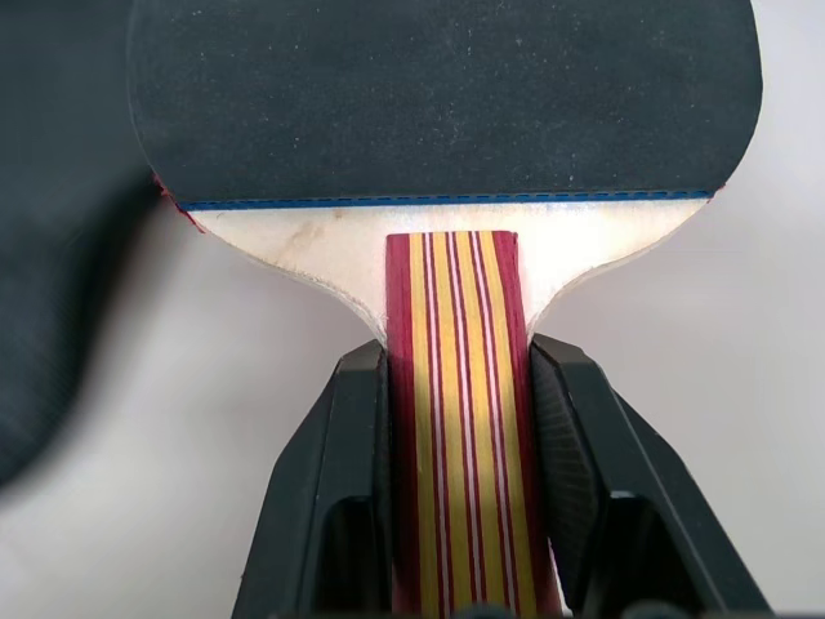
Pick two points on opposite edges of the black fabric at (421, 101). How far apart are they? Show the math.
True span ≈ 13.3 cm
Endpoints: (132, 101), (759, 101)
Span in the image = 759 - 132 = 627 px
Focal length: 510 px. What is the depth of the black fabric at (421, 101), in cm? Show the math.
Distance from the camera = focal length * true span / span in the image = 510 * 13.3 / 627 = 10.8 cm
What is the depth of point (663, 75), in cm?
10.6
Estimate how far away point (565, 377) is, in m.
0.07
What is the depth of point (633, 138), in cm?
10.4
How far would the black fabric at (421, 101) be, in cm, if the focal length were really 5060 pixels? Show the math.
Distance from the camera = focal length * true span / span in the image = 5060 * 13.3 / 627 = 107.3 cm
